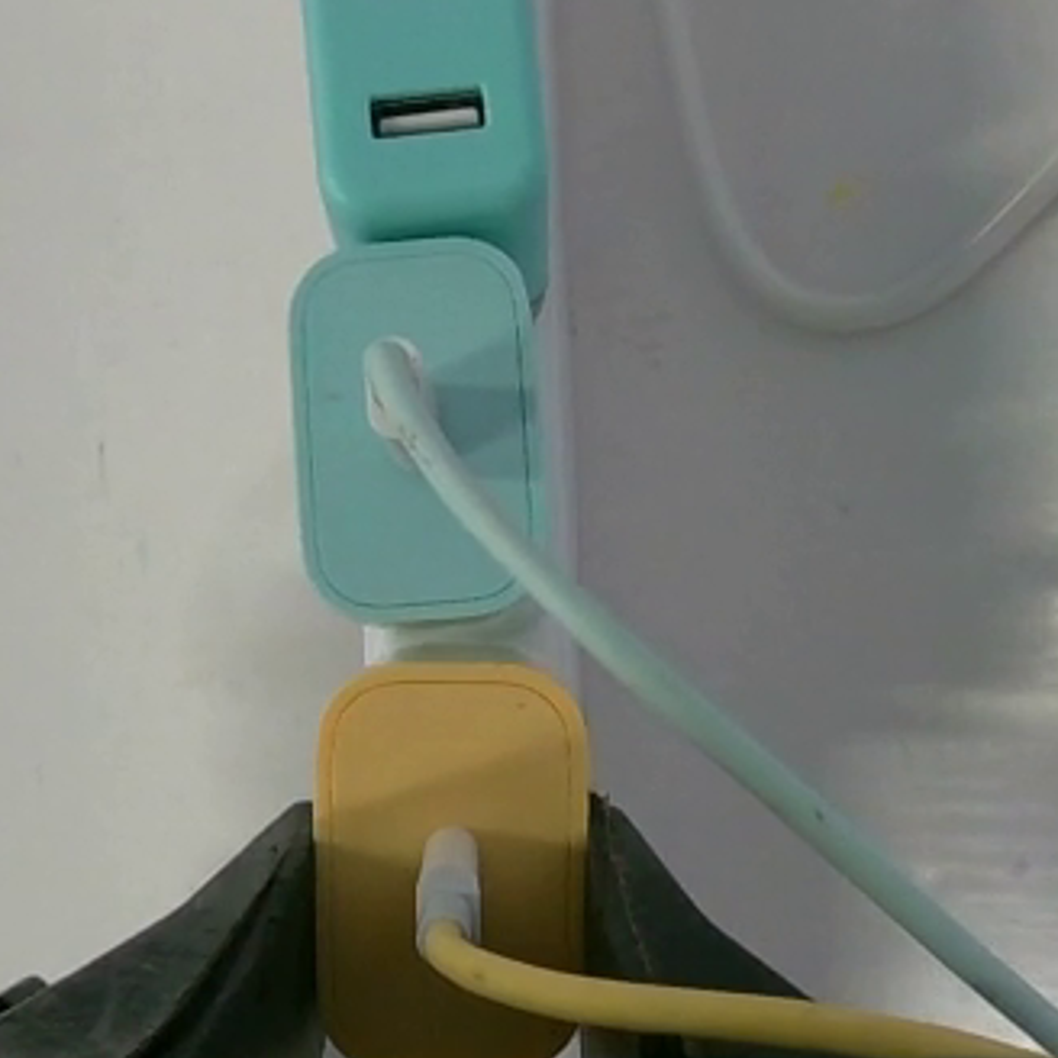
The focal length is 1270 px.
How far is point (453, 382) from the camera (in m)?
0.137
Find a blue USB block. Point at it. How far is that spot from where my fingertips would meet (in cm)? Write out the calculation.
Where the fingertips would meet: pixel (454, 837), depth ≈ 14.9 cm
Blue USB block: pixel (420, 11), depth ≈ 13.2 cm
Ahead = object depth − fingertip depth = 13.2 − 14.9 = -1.7 cm
Right of the fingertips ≈ -0.3 cm
Down from the fingertips ≈ -8.9 cm
Total distance = √(ahead² + right² + down²) = √((-1.7)² + (-0.3)² + (-8.9)²) = 9.1 cm
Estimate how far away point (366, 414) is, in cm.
13.7
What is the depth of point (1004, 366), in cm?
20.1
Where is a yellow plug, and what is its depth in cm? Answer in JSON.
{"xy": [427, 749], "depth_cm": 13.0}
